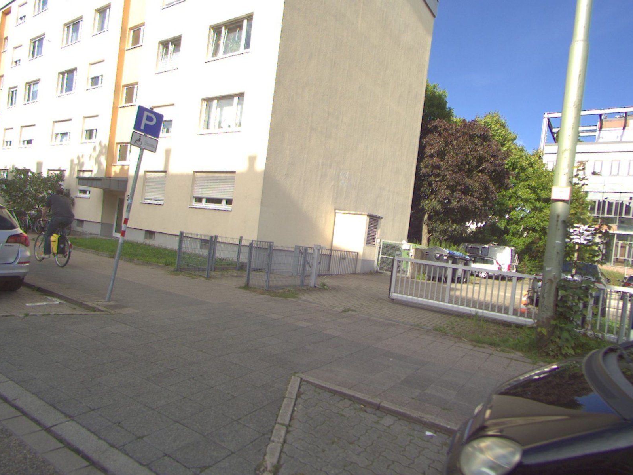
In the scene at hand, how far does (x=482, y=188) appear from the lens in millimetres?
22418

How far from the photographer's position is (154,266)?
38.1ft

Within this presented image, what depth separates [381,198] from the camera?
20078 millimetres

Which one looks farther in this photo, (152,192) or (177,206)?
(152,192)

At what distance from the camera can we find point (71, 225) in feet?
32.2

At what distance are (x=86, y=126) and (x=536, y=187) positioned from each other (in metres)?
32.0

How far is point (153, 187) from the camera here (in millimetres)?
17552

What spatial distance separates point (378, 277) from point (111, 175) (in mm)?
14305

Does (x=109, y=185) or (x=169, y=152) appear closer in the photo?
(x=169, y=152)

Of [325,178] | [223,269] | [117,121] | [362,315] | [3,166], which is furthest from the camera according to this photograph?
[3,166]

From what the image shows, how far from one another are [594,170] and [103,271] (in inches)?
411

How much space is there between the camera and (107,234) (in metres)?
20.1

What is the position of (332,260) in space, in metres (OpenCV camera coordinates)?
(0.70, 0.98, 16.88)

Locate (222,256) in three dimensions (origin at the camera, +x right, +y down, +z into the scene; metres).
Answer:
(-3.39, 0.67, 14.44)

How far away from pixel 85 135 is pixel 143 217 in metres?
7.73

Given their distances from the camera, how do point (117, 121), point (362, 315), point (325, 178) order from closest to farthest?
point (362, 315), point (325, 178), point (117, 121)

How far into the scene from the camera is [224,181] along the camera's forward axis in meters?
14.8

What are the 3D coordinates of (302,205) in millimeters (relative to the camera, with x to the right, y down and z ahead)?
(-521, -1177, 15077)

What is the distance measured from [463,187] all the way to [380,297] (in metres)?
14.0

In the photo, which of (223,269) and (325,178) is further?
(325,178)

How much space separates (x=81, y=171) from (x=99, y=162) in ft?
7.55

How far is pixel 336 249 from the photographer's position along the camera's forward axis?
1680 centimetres

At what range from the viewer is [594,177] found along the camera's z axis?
18.2 ft
